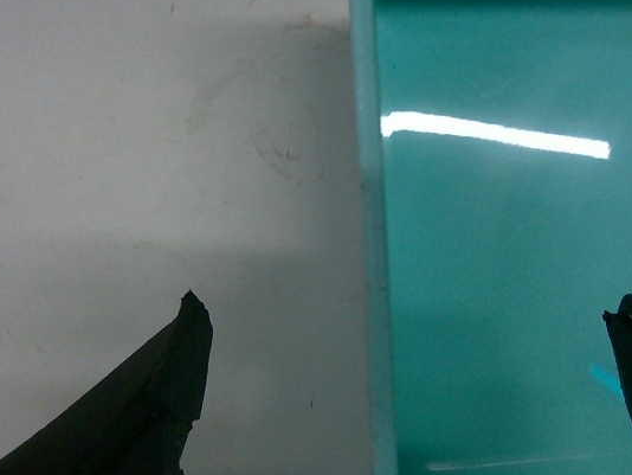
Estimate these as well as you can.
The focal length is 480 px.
**How far away from the fingertips is the turquoise tub (centimetres)?**
13.0

